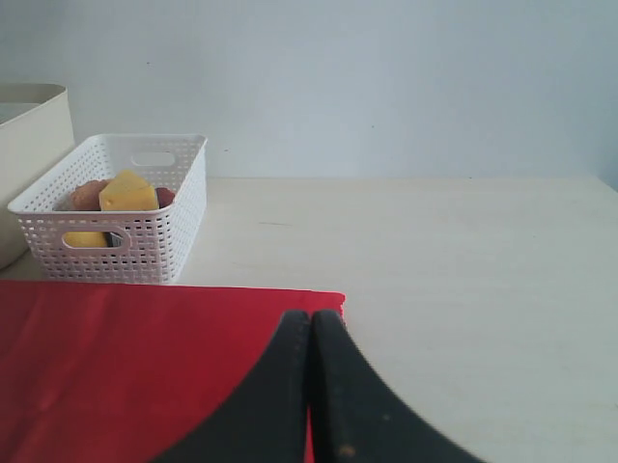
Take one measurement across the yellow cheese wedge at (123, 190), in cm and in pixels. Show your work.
Real span ~ 4.9 cm
Edges: (102, 190), (154, 190)
Span in the image = 154 - 102 = 52 px
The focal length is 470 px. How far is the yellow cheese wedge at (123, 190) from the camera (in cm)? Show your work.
Depth = focal length * real span / span in the image = 470 * 4.9 / 52 = 44.3 cm
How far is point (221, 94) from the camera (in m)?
0.649
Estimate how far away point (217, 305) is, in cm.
41.6
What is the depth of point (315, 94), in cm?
64.7
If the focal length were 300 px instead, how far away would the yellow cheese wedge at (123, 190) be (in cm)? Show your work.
Depth = focal length * real span / span in the image = 300 * 4.9 / 52 = 28.3 cm
